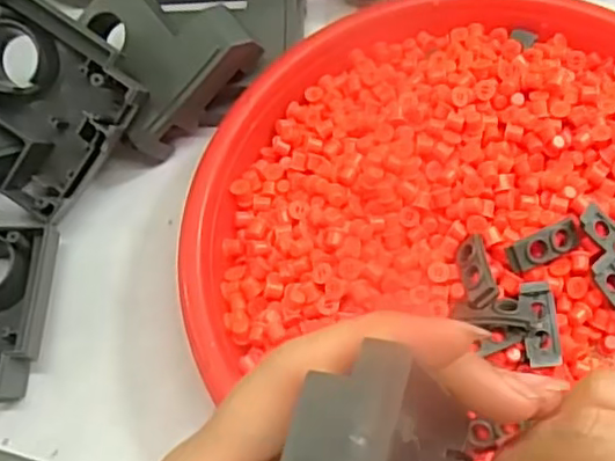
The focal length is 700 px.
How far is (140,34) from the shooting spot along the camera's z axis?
0.344 metres

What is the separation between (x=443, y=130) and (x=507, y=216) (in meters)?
0.047

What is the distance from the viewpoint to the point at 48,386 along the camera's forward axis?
1.062 ft

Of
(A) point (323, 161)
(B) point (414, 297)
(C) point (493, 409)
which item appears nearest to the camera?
(C) point (493, 409)

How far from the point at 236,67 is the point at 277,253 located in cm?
9.4

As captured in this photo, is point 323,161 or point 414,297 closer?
point 414,297

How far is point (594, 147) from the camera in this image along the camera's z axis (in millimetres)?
301

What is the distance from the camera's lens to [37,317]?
31.4 centimetres

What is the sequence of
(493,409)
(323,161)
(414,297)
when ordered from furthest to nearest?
1. (323,161)
2. (414,297)
3. (493,409)

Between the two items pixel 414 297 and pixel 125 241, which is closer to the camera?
pixel 414 297

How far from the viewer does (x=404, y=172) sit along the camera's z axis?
306 mm

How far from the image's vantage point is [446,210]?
0.301 metres

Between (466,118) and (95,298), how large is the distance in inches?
7.37

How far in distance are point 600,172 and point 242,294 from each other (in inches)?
6.46

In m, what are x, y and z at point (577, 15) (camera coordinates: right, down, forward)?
(0.131, -0.104, 0.331)

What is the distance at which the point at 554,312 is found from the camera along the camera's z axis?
27.6cm

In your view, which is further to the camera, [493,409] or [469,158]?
[469,158]

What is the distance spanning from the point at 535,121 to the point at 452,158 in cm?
4.1

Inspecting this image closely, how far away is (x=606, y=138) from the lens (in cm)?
29.9

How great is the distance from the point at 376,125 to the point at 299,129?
0.124ft

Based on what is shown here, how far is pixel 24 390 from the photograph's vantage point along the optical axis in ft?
1.047

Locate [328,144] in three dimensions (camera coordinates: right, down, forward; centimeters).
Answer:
(1.0, -3.9, 32.2)

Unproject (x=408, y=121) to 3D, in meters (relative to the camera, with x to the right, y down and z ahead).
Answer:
(0.046, -0.050, 0.316)
